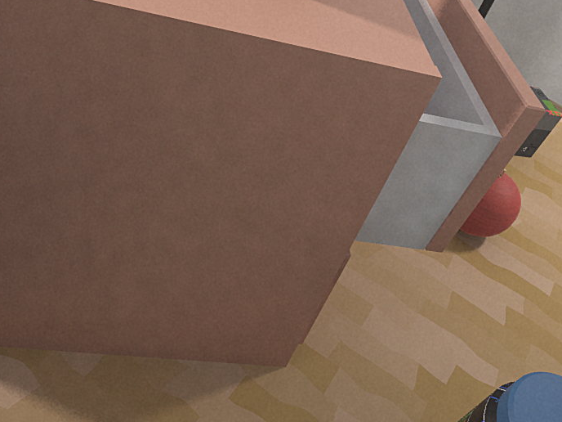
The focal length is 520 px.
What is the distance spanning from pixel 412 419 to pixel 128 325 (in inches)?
9.17

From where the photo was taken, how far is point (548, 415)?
26.8 cm

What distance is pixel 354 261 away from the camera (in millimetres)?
514

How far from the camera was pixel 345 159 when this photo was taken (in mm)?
261

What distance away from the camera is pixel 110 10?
0.201m

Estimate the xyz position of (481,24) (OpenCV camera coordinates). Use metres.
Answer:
(0.125, -0.116, 0.323)

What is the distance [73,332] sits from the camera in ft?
1.187

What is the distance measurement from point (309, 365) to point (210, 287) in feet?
0.444

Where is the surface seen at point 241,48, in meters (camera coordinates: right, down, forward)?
(-0.016, -0.067, 0.215)

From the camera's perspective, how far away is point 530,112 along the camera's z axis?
0.865 ft

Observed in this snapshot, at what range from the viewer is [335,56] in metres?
0.220

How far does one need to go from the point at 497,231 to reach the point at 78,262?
42.7 cm

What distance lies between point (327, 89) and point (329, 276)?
0.138 metres

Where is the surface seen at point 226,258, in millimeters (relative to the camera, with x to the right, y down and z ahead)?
(-32, 28, 312)

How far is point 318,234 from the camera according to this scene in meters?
0.301

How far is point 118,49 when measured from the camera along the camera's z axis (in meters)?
0.213
